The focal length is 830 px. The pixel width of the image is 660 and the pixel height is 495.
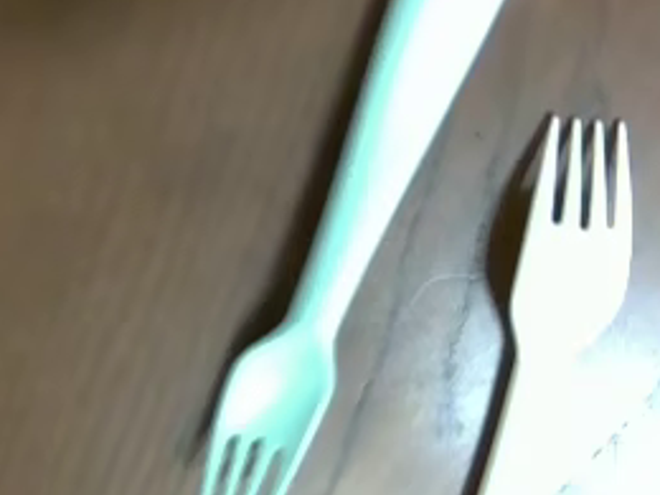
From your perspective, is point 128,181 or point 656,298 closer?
point 128,181

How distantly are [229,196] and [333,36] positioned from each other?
1.65 inches

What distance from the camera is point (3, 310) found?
0.19m

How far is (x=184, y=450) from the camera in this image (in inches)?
8.17

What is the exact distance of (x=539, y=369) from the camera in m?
0.21

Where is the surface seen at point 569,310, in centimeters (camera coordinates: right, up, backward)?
(5.4, -1.5, -20.0)

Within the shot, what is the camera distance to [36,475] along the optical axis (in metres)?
0.20

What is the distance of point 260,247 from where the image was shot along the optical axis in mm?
195

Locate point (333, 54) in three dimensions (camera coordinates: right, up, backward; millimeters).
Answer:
(0, 42, -184)

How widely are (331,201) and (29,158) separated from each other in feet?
0.23

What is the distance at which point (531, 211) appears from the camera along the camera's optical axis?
19.3 centimetres

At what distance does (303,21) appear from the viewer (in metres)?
0.18

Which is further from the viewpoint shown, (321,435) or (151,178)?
(321,435)

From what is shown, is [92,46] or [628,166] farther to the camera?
[628,166]

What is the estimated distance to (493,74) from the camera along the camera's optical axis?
0.19 metres

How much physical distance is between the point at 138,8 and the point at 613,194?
114 mm

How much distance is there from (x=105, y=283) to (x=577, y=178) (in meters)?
0.11

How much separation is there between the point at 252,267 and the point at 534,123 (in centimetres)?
7.1

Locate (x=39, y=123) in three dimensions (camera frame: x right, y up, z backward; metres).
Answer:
(-0.066, 0.028, -0.179)

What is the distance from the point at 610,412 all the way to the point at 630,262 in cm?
4.0

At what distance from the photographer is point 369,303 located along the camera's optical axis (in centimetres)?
20.3
